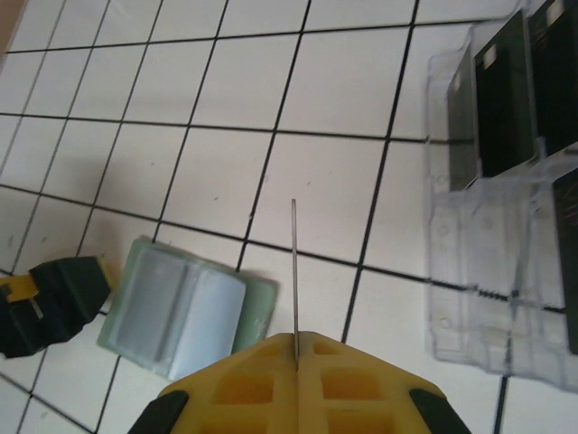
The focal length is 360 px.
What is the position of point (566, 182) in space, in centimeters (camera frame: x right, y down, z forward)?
(14.0, -1.9, 17.8)

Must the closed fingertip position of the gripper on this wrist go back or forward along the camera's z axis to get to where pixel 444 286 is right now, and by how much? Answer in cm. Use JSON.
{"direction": "forward", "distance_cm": 14.3}

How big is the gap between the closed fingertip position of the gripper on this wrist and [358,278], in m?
0.173

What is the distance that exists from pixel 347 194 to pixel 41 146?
0.409m

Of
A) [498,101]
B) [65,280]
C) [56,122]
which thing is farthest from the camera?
[56,122]

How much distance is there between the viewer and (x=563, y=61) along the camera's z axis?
17.0 centimetres

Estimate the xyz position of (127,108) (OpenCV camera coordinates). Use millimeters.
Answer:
(-183, -127, 403)

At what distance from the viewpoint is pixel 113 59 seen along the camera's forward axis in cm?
43.5

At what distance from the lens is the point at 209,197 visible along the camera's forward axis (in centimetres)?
32.9

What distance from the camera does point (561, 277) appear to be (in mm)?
187

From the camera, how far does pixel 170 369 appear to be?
294 millimetres

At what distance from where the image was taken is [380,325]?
0.246m

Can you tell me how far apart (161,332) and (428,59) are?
31.2 cm

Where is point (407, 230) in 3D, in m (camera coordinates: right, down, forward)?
(0.085, 0.007, 0.253)

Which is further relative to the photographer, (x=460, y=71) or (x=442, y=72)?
(x=442, y=72)

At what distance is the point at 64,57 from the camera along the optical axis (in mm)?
479

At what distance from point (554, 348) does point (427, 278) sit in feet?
0.258

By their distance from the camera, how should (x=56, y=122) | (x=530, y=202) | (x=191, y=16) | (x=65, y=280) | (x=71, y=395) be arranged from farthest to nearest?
1. (x=56, y=122)
2. (x=191, y=16)
3. (x=71, y=395)
4. (x=65, y=280)
5. (x=530, y=202)

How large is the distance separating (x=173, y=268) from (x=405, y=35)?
277 mm

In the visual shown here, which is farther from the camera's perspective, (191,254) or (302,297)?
(191,254)

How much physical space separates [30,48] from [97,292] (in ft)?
1.423

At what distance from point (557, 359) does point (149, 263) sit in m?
0.314

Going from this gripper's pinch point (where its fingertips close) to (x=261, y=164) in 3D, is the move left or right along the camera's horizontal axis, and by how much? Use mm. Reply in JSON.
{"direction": "left", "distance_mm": 26}

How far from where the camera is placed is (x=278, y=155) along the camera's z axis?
0.309 metres

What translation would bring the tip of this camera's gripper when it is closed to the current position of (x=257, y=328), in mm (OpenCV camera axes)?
(-26, 49, 182)

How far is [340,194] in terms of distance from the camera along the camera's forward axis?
0.279 m
